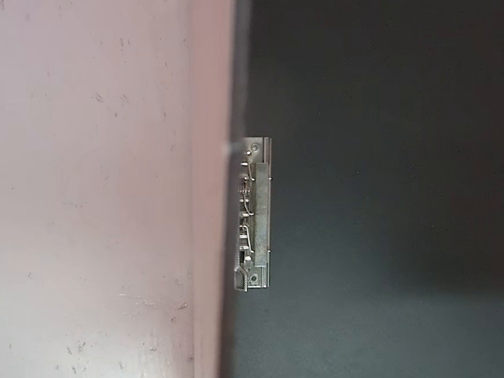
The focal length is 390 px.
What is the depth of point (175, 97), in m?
0.269
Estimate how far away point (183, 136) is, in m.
0.272
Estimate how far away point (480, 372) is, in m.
0.293
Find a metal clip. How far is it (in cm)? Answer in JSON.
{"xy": [254, 233], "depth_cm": 28.0}
